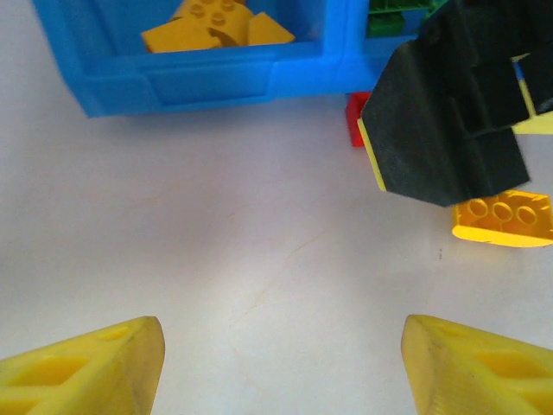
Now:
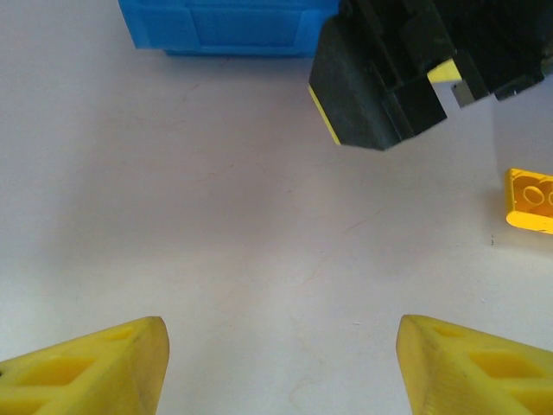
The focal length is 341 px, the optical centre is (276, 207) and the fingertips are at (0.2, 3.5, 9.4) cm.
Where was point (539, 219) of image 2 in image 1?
[483, 232]
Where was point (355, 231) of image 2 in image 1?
[300, 253]
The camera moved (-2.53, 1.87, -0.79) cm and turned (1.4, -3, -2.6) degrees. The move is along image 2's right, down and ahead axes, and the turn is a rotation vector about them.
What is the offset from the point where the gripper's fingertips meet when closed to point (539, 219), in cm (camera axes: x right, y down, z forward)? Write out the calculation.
Same point in image 1: (483, 232)
Lens distortion: small
Without the rotation = (483, 232) rotated by (-1.4, 3, 2.6) degrees = (507, 252)
Parallax in y = 252 - 219 = 33 px
Pixels from centre = 252 - 207 = 45 px
Depth = (focal length * move down - pixels from centre * move ahead) / parallax = (341 * 1.87 - 45 * (-0.79)) / 33 = (637.67 - (-35.55)) / 33 = 673.22 / 33 = 20.4 cm
Right of the camera ≈ 15.9 cm
Down from the camera ≈ 0.8 cm
Offset = (right, down, depth) - fingertips = (15.9, 0.8, 20.4) - (0.2, 3.5, 9.4) = (15.7, -2.7, 11.0) cm
Between the fingers? no
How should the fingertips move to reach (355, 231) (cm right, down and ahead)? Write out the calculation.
Same point in image 1: (300, 253)
Lens distortion: small
Without the rotation = (300, 253) rotated by (-1.4, 3, 2.6) degrees = (316, 263)
Parallax in x = 316 - 355 = -39 px
Pixels from centre = 316 - 276 = 40 px
Depth = (focal length * move right - pixels from centre * move ahead) / parallax = (341 * (-2.53) - 40 * (-0.79)) / (-39) = (-862.73 - (-31.6)) / (-39) = -831.13 / (-39) = 21.3 cm
Right of the camera = (x - centre x) * depth / focal length = (355 - 276) * 21.3 / 341 = 4.9 cm
Down from the camera = (y - centre y) * depth / focal length = (231 - 207) * 21.3 / 341 = 1.5 cm
Offset = (right, down, depth) - fingertips = (4.9, 1.5, 21.3) - (0.2, 3.5, 9.4) = (4.7, -2.0, 11.9) cm
Between the fingers? no
